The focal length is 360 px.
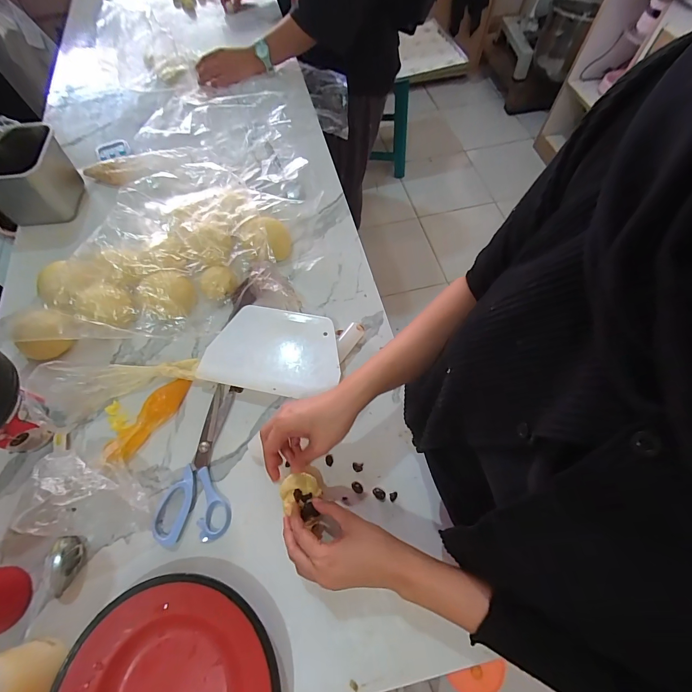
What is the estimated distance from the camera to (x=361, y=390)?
0.371 metres

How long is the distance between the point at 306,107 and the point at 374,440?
2.383 feet

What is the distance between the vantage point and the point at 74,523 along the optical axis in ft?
1.173

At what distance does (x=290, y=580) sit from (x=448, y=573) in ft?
0.598

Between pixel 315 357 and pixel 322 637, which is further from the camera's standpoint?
pixel 315 357

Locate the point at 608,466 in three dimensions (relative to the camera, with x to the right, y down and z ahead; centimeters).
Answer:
(12.9, 5.9, 18.1)

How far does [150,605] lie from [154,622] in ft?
0.058

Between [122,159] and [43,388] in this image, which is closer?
[43,388]

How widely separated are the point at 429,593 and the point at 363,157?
1.343 meters

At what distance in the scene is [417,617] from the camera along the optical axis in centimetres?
38.2

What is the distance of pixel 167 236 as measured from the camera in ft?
1.824

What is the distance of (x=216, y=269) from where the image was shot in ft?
1.761

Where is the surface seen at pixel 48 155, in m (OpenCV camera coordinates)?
(-0.498, -0.320, 0.584)

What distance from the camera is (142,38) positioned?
78.6 centimetres

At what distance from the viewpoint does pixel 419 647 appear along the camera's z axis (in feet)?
1.217

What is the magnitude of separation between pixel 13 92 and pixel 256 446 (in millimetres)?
1981

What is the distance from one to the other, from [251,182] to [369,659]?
712 mm

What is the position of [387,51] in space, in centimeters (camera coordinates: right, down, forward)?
(11.6, -83.9, 103.4)

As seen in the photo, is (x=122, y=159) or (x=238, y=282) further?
(x=122, y=159)

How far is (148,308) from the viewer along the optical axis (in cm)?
50.8

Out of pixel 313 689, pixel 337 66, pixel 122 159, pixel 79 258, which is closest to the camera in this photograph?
pixel 313 689

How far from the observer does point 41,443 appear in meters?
0.450

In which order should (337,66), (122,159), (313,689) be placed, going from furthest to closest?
(337,66) > (122,159) > (313,689)
